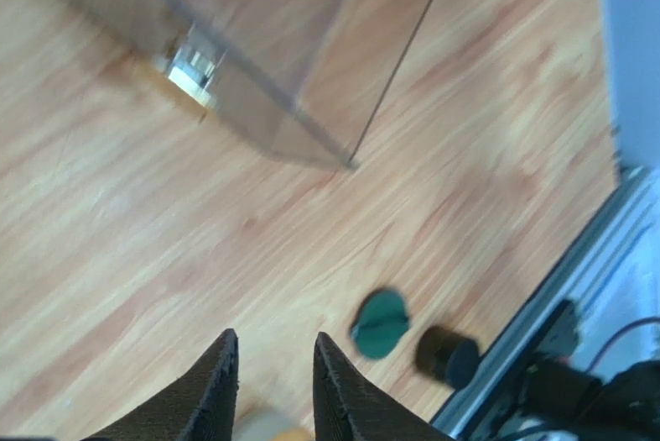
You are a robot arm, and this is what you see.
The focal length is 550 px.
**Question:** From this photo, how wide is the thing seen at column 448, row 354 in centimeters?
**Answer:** about 5.1 centimetres

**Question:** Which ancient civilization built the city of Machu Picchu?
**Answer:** The Inca civilization built Machu Picchu in the fifteenth century.

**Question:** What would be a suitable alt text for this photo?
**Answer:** A robot gripper's view of a wood-grain surface with a clear plastic container, a round green object and a small dark cylinder.

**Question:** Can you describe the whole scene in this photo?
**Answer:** Two black gripper fingers reach in from the bottom edge over a light wood-grain surface. A round green object and a small dark cylinder sit near a metal rail on the right, where some dark equipment and a cable are also visible. A clear, straight-sided container stands at the top, and part of a pale, rounded object shows between the fingers at the bottom.

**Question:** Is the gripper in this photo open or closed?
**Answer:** The gripper is open, with a gap between its two black fingers.

